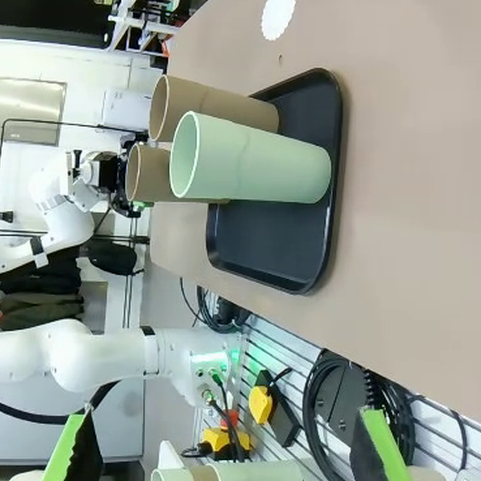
What is the length of the mint cup at pixel x=224, y=159 at its widest or tallest, whichever is longer? In millimeters, please. -> 174 millimeters
What's the camera's distance to the tray? In millimeters, please. -> 610 millimeters
Ignore everything else; how wide is the mint cup at pixel x=224, y=159? In millimeters, please. -> 71 millimeters
Please report the distance between the lens and the mint cup at pixel x=224, y=159. In millimeters, please. -> 434 millimeters
